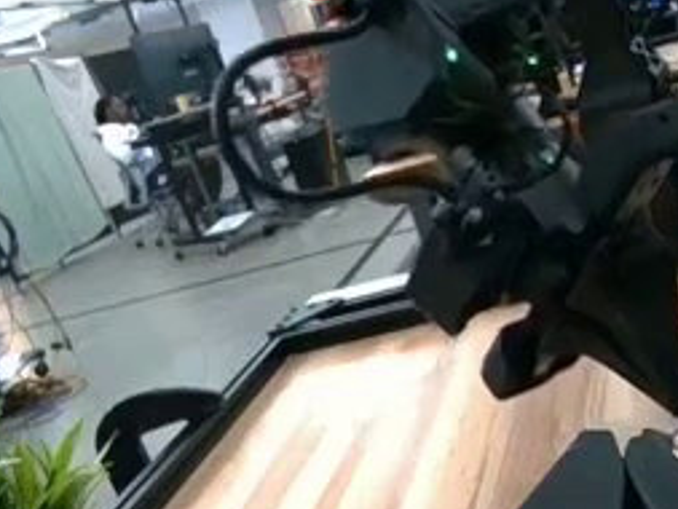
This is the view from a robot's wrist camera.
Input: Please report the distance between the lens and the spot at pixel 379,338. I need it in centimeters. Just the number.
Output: 81.8
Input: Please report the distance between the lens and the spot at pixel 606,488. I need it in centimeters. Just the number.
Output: 8.0
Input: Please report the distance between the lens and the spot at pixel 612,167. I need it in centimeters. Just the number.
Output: 35.6
